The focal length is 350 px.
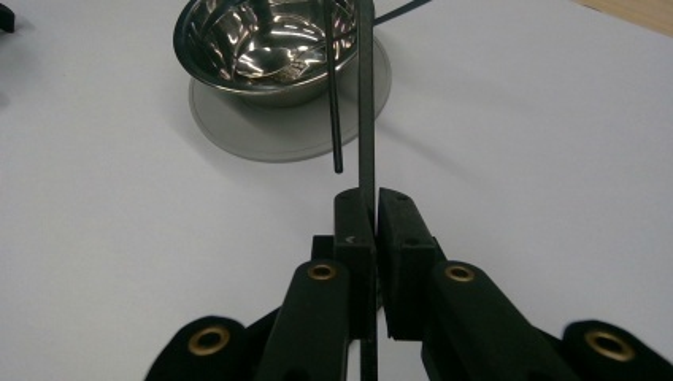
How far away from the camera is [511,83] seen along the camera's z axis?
10.26 inches

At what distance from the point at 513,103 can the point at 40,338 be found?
13.25 inches

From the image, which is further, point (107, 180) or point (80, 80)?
point (80, 80)

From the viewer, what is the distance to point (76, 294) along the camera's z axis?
0.205 metres

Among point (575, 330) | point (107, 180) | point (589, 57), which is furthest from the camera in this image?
point (589, 57)

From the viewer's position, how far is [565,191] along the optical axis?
0.708 feet

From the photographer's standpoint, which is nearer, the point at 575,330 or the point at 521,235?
the point at 575,330

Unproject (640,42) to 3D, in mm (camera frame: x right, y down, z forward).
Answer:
(241, -118, 272)

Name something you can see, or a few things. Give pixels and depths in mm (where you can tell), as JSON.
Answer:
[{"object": "thin black stick", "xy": [365, 119]}, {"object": "steel bowl", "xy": [270, 48], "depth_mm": 273}]

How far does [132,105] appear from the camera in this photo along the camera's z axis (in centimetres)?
27.5

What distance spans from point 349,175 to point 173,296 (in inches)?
5.12

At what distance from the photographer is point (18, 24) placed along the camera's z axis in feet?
1.100

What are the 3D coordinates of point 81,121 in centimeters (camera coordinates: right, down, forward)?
(-20.1, -5.4, 27.0)

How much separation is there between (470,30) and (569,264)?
0.202 metres

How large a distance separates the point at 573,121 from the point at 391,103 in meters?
0.128

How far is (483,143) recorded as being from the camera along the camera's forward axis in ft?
0.775

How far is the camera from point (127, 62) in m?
0.299

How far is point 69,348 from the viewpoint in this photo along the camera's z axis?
19.1 cm
